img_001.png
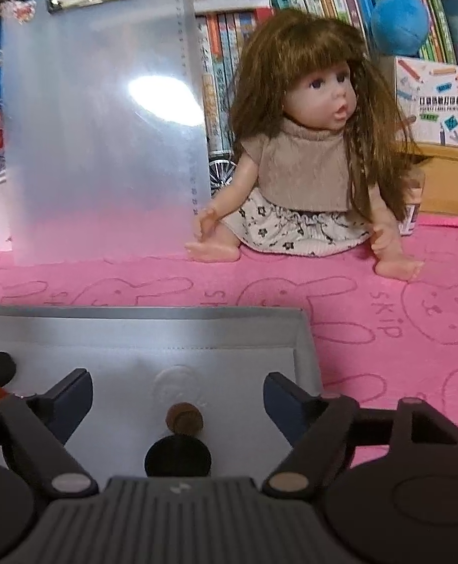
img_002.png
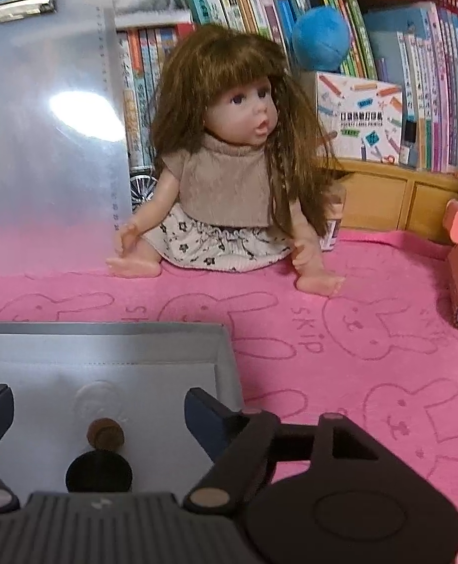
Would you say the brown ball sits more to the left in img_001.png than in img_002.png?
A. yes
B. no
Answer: B.
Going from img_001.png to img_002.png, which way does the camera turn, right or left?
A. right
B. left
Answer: A.
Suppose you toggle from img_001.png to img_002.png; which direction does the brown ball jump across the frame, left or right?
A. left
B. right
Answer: A.
